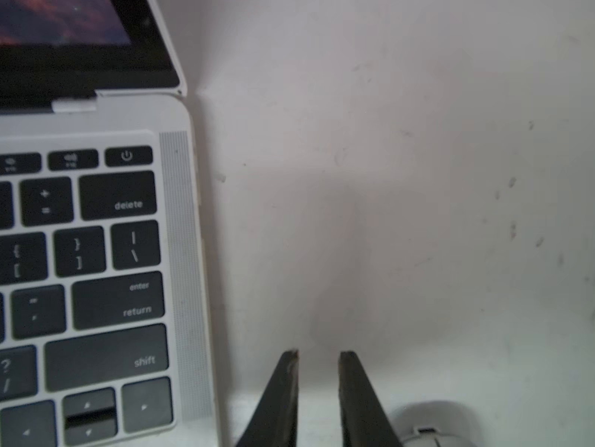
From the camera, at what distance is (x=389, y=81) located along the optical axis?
12.5cm

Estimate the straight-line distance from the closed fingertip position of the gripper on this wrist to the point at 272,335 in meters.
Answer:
0.027

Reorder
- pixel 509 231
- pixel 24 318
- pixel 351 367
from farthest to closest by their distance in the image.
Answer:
1. pixel 509 231
2. pixel 24 318
3. pixel 351 367

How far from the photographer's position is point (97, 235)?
0.108 metres

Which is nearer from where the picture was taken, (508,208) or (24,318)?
(24,318)

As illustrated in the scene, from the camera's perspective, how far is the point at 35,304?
10.4 cm

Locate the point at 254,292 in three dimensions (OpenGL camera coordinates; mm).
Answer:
(-18, -29, -114)

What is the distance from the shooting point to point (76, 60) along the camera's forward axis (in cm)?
9.6

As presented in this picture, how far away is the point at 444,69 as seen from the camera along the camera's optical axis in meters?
0.128

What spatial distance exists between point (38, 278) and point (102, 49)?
0.271 ft

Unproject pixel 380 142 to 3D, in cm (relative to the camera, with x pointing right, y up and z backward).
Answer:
(4.2, 3.8, -12.3)

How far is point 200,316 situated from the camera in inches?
4.35

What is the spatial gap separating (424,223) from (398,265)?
0.024 m

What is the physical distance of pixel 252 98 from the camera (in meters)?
0.119

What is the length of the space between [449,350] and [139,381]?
139 millimetres

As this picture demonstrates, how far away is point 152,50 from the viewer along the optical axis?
0.311 feet

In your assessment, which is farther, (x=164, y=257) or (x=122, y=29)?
(x=164, y=257)

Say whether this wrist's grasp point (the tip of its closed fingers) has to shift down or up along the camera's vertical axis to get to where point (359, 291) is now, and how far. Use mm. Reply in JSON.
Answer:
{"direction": "up", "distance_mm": 20}

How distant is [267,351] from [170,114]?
0.105 m

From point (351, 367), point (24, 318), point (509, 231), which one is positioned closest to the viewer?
point (351, 367)

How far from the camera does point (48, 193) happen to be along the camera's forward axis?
10.8 centimetres

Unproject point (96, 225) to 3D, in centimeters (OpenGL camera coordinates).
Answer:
(-8.0, -0.1, -10.9)

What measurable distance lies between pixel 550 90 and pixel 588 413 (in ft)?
0.555

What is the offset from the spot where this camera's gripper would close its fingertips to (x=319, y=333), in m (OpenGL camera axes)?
(0.002, 0.003, -0.020)

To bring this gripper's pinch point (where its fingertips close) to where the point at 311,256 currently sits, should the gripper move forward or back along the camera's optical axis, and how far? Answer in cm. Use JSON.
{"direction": "forward", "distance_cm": 2.2}

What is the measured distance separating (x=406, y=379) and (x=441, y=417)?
0.025 metres
